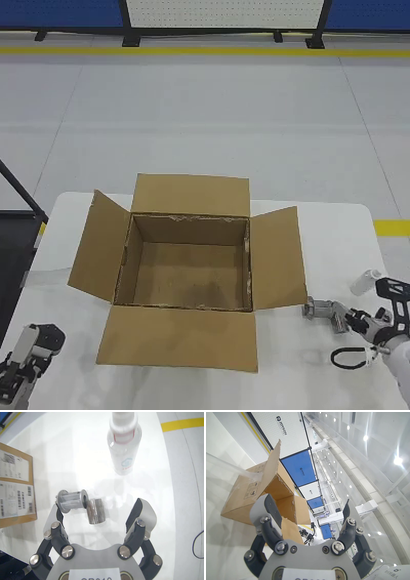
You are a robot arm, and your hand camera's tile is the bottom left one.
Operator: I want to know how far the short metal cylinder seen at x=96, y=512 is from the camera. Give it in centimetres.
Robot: 17.0
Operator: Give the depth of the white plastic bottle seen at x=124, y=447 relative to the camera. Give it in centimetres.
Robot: 8.2
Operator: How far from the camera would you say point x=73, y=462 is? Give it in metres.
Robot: 0.218
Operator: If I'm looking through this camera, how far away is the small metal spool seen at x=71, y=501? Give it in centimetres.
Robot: 16.9
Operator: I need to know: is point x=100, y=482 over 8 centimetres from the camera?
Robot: Yes.
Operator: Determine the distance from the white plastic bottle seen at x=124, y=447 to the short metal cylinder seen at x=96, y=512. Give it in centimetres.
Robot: 13.0
